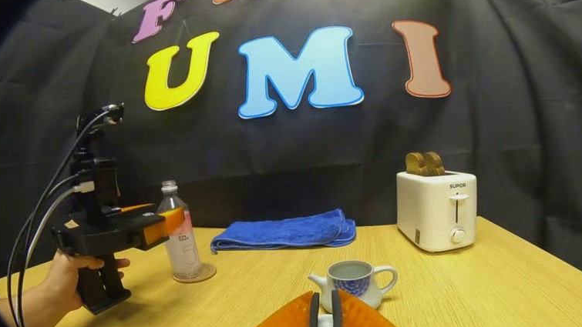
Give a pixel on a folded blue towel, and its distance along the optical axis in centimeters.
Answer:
(286, 231), 57.2 centimeters

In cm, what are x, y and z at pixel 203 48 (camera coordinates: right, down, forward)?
(-32.2, -46.8, 74.9)

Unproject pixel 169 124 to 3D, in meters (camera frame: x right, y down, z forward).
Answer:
(-0.417, -0.159, 0.766)

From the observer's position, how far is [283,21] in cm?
70.8

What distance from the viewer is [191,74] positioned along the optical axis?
740mm

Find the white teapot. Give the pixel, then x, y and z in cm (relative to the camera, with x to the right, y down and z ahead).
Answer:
(353, 281), at (6.9, 15.3, 24.6)

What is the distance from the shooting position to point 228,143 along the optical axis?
2.379 feet

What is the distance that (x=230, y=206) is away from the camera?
0.734 metres

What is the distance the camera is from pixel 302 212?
2.241 feet

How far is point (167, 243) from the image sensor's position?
388mm

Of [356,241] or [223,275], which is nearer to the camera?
[223,275]

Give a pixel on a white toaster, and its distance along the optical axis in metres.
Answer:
(436,209), 0.380 metres

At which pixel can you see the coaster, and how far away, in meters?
(204, 276), 0.395 meters

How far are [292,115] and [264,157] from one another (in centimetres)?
15.7

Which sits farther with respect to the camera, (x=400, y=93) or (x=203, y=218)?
(x=203, y=218)

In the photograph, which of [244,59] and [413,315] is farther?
[244,59]

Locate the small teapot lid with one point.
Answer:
(325, 325)

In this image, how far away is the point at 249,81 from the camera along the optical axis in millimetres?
714

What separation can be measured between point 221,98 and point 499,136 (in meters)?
0.861

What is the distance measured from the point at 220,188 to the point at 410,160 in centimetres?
54.6

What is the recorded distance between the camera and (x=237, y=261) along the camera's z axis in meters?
0.482

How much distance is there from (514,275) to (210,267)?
55.3cm

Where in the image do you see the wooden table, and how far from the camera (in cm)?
(506, 311), 15.5 cm
